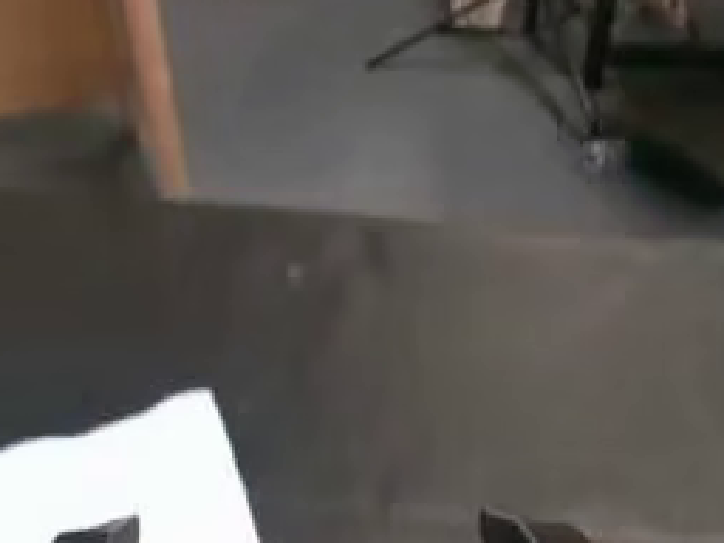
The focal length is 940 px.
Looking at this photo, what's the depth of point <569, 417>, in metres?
0.310 m
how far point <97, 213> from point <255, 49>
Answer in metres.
2.020 m
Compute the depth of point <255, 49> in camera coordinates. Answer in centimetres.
233.8 cm
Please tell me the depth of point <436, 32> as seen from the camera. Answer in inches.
87.6 in
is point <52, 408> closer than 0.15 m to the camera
no
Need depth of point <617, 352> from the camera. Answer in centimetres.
33.4 cm
